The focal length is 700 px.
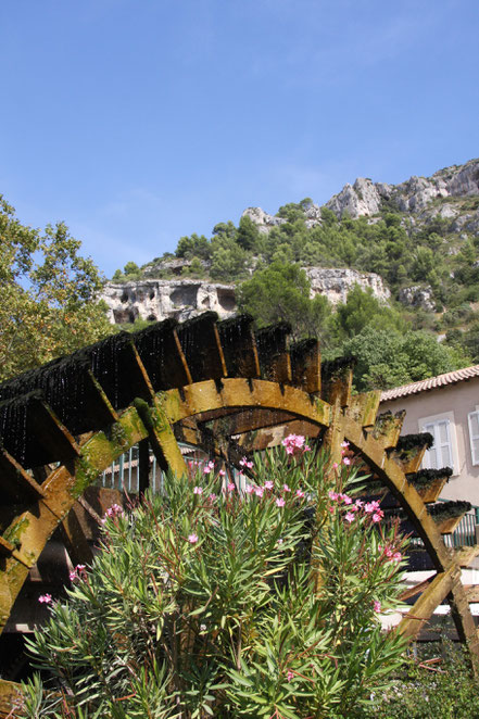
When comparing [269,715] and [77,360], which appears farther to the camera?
[77,360]

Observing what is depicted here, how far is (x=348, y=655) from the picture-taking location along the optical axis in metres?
4.30

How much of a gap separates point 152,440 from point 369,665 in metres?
2.41

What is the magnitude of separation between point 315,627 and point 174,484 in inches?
51.6

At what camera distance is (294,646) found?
161 inches

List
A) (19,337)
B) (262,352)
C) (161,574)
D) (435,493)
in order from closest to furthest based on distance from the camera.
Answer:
(161,574), (262,352), (435,493), (19,337)

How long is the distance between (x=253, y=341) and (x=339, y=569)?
2557 millimetres

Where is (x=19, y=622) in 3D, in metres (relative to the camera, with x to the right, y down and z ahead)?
(-2.25, 2.69, 7.11)

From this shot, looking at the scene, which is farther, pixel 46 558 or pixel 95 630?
pixel 46 558

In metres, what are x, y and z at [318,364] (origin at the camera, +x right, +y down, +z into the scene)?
(0.84, 0.05, 7.35)

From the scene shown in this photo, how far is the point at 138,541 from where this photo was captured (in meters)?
4.58

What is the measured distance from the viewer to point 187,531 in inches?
172

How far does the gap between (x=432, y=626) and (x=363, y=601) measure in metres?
6.17

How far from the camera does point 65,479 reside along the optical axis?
16.4 feet

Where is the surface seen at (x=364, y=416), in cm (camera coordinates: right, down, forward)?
(146, 66, 812)

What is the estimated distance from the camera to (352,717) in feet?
14.2

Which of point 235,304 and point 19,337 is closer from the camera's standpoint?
point 19,337

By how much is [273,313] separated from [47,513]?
4523 cm

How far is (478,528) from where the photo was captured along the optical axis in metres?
15.4

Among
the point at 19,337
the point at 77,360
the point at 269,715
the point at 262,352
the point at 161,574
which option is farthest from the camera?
the point at 19,337

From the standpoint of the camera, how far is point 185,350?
6.39m

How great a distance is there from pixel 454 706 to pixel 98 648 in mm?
3743

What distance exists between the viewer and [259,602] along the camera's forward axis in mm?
4207
